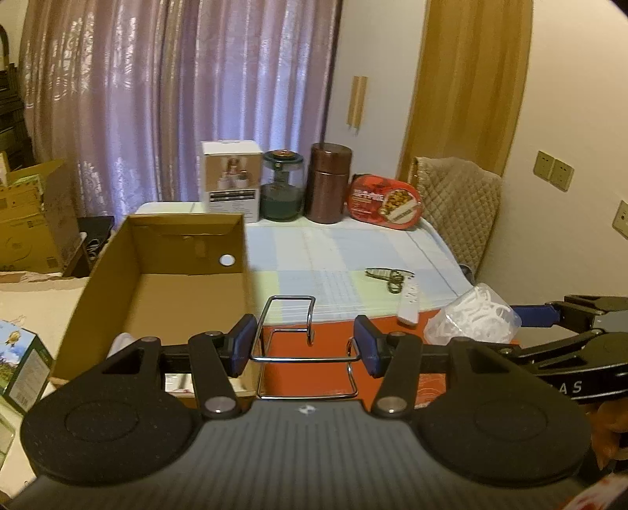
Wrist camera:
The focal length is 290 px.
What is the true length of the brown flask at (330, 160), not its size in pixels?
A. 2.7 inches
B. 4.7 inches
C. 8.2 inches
C. 8.2 inches
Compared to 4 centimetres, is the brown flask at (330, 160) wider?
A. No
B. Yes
B. Yes
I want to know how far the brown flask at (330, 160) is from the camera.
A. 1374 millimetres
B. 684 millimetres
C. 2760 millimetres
B. 684 millimetres
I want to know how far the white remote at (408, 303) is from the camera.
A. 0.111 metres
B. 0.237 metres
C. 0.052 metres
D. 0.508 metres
D. 0.508 metres
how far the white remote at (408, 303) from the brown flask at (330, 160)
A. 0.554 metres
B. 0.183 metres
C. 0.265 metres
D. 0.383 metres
D. 0.383 metres
